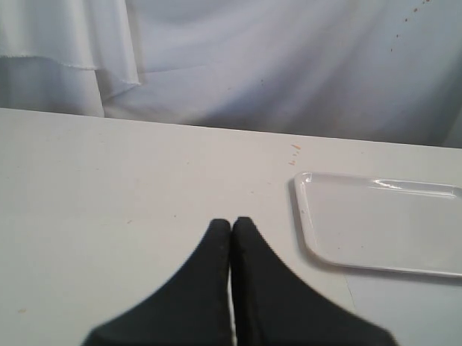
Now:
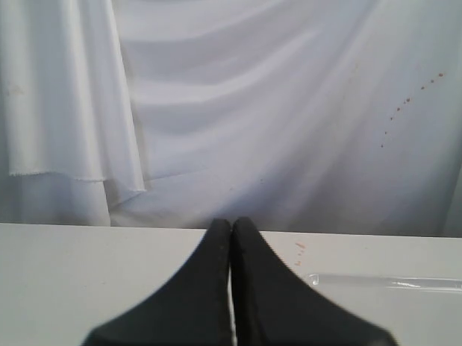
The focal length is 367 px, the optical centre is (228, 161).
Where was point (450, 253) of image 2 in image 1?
[442, 161]
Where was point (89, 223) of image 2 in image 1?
[81, 112]
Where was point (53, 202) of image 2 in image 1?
[43, 89]
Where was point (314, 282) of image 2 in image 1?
[307, 180]
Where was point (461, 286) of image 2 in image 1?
[452, 191]
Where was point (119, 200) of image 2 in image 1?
[112, 93]
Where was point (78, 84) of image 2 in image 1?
out of view
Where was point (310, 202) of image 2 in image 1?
[309, 107]
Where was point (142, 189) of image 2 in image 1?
[137, 81]
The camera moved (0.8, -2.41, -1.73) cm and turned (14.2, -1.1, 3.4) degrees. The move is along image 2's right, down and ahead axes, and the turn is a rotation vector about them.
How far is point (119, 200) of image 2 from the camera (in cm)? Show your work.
Same point in image 1: (112, 93)
Lens distortion: small
Without the rotation = (112, 93) rotated by (-14.2, 1.1, -3.4) degrees = (120, 191)
Disparity in y = 191 - 200 = -9 px, too small to triangulate
Estimated depth ≈ 95.0 cm
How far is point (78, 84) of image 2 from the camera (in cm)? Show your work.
Same point in image 1: out of view, so can't triangulate
Estimated depth ≈ 80.0 cm
